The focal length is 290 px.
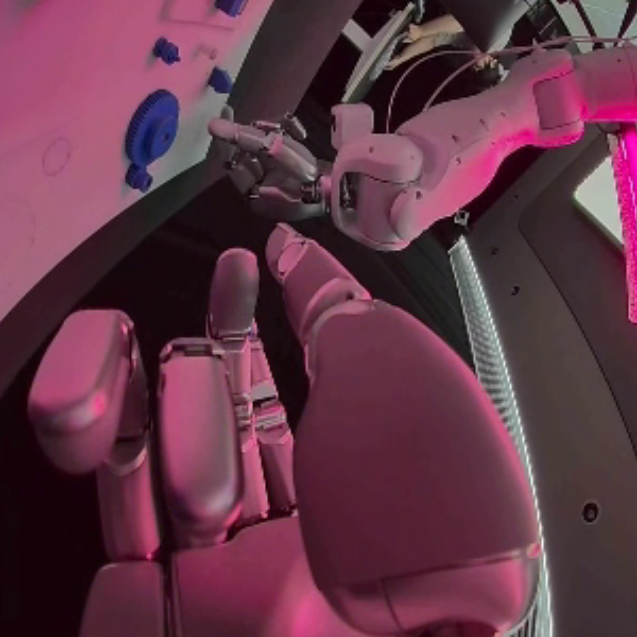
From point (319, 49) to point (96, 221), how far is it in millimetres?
554

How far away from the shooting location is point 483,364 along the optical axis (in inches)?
73.68

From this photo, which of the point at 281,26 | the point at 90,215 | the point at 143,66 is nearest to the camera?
the point at 143,66

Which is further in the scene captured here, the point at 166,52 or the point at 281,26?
the point at 281,26

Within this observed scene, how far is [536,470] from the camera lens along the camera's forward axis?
1.18 meters

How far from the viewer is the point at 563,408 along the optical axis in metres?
1.21

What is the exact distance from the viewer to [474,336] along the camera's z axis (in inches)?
82.17

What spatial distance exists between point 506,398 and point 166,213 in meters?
1.92

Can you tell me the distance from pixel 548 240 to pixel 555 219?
210 millimetres

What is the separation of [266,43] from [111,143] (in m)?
0.26

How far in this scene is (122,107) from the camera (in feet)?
0.55

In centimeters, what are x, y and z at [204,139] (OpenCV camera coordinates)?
(-15.1, -19.6, 34.4)

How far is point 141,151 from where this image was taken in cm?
20.9

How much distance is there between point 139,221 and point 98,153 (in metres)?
0.17

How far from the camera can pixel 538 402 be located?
1366mm

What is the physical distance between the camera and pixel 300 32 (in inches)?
15.43

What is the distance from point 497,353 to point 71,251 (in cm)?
221.7

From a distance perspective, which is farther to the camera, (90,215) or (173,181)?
(173,181)

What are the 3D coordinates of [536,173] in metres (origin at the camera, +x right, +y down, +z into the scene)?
(2.180, -1.220, 2.293)

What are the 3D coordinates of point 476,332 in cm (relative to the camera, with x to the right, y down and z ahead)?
(125.7, 7.1, 208.2)

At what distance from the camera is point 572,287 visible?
1.48 metres

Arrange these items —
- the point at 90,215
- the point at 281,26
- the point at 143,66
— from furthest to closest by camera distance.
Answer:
the point at 281,26, the point at 90,215, the point at 143,66

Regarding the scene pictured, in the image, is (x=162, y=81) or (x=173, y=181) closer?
(x=162, y=81)
